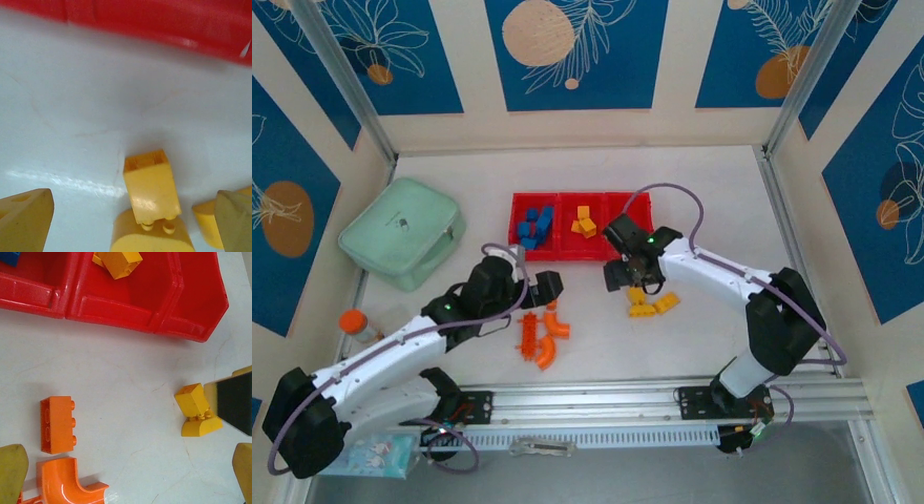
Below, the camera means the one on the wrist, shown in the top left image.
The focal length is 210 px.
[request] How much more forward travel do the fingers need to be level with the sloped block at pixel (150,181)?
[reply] 0.035 m
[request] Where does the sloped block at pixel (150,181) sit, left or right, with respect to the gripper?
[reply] Right
